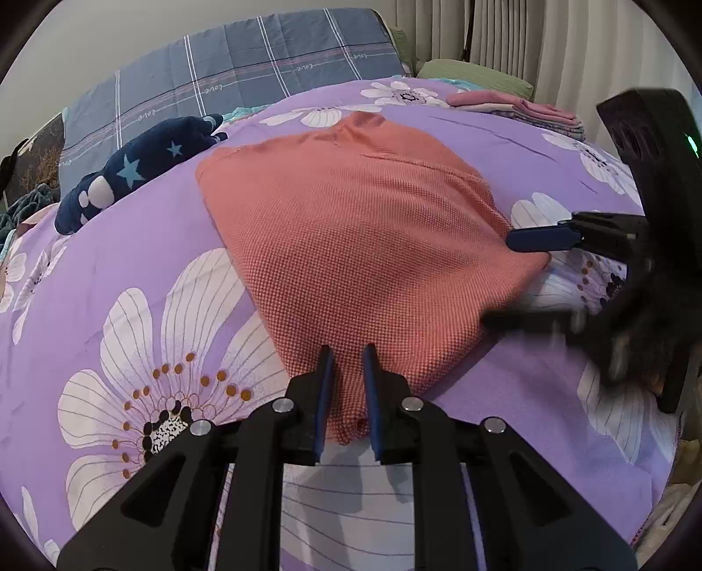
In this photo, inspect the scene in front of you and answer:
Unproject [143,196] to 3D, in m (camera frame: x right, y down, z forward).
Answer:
(-0.269, -0.116, 0.267)

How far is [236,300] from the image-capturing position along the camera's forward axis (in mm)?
153

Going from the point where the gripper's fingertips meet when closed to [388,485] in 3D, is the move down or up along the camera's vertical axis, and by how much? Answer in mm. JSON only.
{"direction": "down", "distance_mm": 46}

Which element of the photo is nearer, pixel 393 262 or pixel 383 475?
pixel 383 475

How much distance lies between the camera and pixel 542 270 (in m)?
0.151

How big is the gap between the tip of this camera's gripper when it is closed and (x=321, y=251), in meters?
0.054

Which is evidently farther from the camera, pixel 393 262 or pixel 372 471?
pixel 393 262

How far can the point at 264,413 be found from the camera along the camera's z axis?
0.236ft

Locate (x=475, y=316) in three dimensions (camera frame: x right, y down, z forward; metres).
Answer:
(0.064, 0.015, 0.123)

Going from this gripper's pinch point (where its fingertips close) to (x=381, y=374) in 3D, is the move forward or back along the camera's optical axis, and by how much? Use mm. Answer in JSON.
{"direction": "back", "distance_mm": 34}

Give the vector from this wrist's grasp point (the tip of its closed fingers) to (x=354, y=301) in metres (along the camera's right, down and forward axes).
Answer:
(0.004, -0.027, 0.001)

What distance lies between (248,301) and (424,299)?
0.100 metres

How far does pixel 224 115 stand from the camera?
692mm

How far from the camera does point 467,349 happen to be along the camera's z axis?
119 millimetres

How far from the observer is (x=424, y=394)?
113 mm

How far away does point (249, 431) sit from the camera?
0.210 ft

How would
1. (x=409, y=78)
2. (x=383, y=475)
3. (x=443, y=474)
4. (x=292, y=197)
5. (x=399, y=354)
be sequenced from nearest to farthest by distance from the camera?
(x=443, y=474)
(x=383, y=475)
(x=399, y=354)
(x=292, y=197)
(x=409, y=78)

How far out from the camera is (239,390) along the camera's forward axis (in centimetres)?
11.7

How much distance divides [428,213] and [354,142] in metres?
0.121

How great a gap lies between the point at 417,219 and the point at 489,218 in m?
0.064

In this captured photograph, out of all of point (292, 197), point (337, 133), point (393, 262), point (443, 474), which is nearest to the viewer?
point (443, 474)

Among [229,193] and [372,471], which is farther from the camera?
[229,193]

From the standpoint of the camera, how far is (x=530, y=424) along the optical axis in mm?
94

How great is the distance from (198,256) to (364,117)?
0.213 meters

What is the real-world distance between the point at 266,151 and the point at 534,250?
0.818ft

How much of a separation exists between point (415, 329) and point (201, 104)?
97.8cm

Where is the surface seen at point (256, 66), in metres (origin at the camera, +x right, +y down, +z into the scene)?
(-0.341, -0.813, 0.718)
